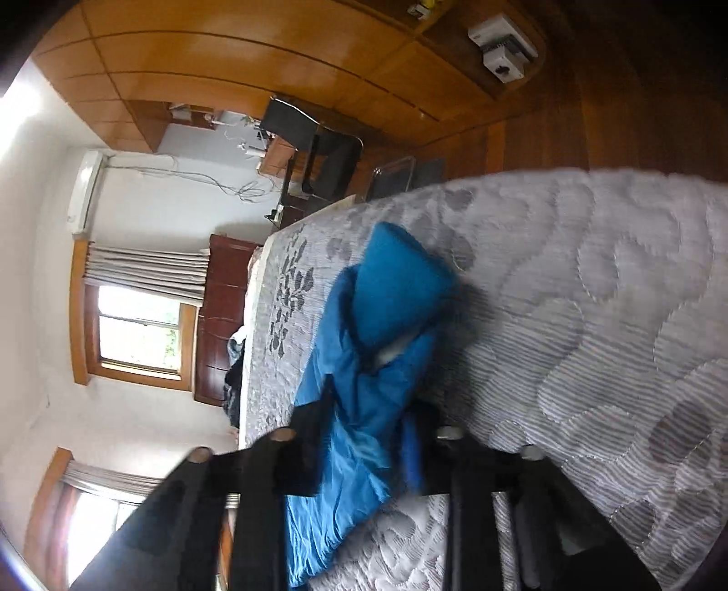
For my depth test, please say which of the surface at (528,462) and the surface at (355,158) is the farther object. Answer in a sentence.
The surface at (355,158) is more distant.

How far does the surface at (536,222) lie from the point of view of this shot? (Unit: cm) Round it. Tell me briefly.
10 cm or so.

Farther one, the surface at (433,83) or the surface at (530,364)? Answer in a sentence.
The surface at (433,83) is deeper.

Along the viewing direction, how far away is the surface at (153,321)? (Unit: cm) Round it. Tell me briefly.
241 cm, roughly.

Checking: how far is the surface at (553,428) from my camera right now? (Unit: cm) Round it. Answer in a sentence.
I'd say 8 cm.

